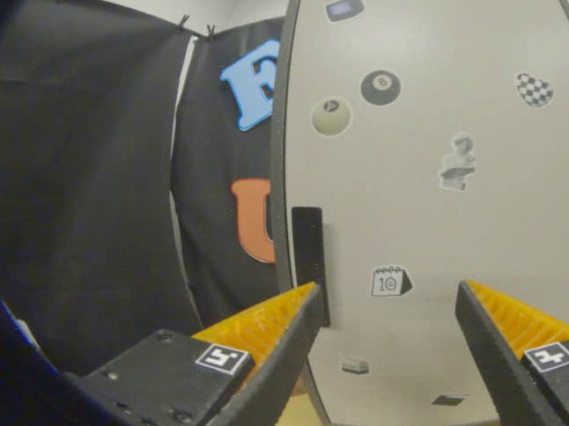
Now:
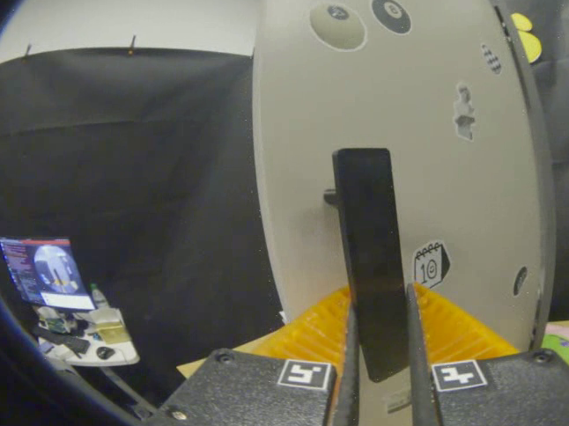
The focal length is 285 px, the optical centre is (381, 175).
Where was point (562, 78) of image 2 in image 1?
hidden
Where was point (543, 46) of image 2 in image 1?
hidden
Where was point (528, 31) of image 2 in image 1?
hidden
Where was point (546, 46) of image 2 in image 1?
hidden
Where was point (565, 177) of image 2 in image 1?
hidden
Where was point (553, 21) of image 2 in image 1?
hidden
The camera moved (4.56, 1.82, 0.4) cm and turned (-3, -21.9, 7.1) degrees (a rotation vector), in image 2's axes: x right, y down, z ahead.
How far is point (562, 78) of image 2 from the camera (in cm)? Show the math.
Same point in image 1: hidden, so can't triangulate
Depth by eye ≈ 71.7 cm
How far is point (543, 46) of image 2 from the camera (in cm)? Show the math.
Same point in image 1: hidden, so can't triangulate
Depth by eye ≈ 73.3 cm
